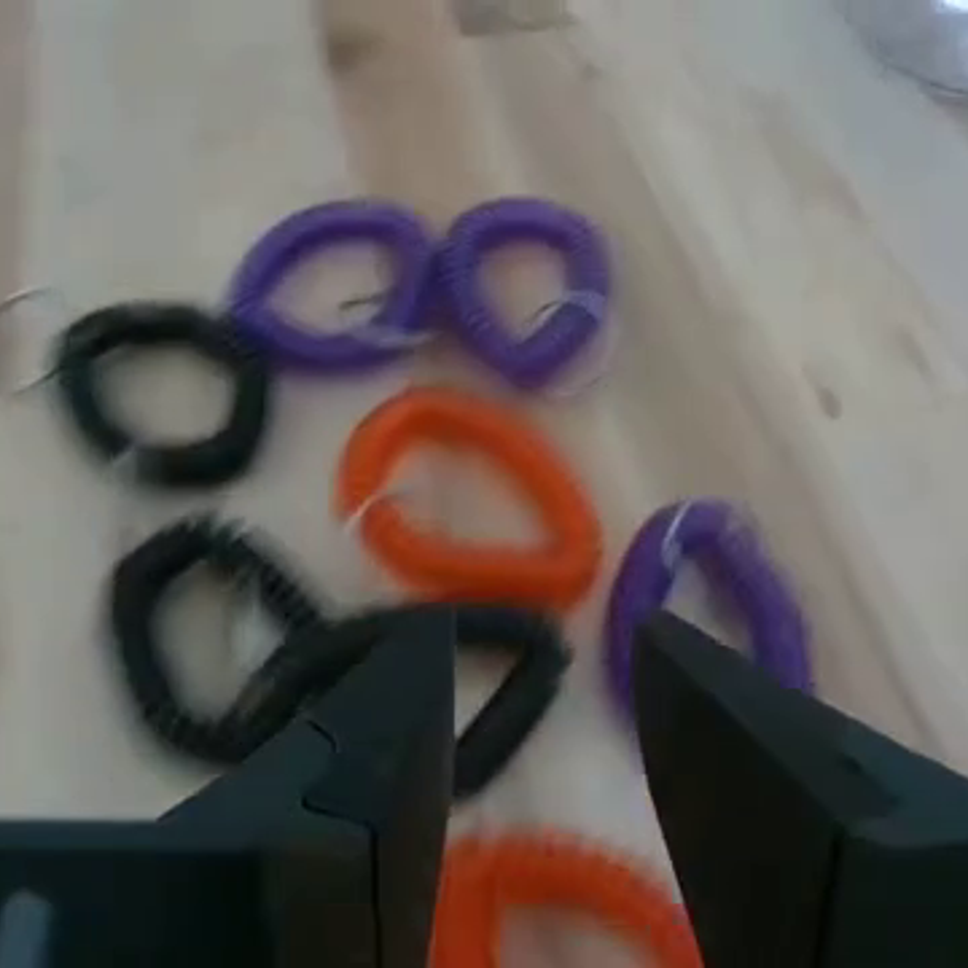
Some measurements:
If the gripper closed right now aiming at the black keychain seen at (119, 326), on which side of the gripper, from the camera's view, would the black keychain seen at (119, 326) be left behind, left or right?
Left.
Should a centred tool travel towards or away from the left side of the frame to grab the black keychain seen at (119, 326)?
Towards.
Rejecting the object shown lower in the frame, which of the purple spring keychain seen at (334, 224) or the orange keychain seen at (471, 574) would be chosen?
The purple spring keychain.
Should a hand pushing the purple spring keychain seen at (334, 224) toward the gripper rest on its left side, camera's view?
Yes.
